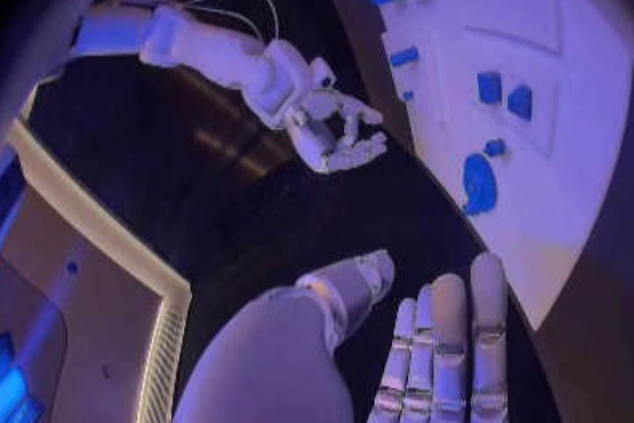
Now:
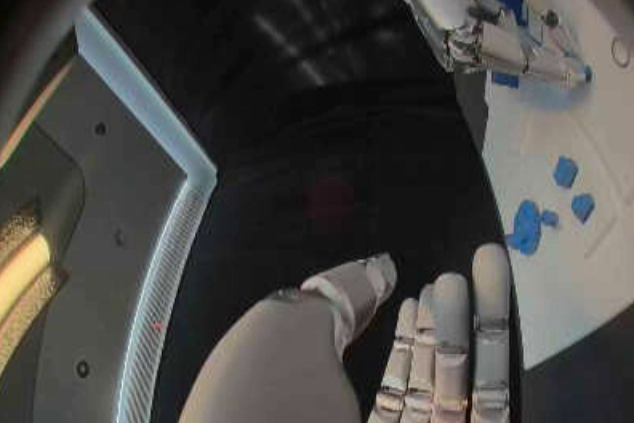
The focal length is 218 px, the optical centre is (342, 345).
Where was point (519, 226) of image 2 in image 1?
[470, 185]
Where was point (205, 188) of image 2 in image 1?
[182, 305]
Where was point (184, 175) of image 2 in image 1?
[160, 298]
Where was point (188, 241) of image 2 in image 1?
[174, 360]
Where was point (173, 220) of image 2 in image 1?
[157, 343]
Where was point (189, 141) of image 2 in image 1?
[159, 264]
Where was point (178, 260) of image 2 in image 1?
[168, 381]
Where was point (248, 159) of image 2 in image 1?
[216, 265]
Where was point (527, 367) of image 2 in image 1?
[535, 327]
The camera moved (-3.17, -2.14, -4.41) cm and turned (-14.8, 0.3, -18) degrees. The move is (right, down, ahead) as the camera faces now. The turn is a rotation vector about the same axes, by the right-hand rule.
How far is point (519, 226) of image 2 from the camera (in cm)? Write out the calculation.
Match in image 1: (470, 185)
Lens distortion: too large to triangulate
Depth ≈ 21.8 cm
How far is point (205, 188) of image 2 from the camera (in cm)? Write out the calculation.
Match in image 1: (182, 305)
Lens distortion: too large to triangulate
Depth ≈ 147.1 cm
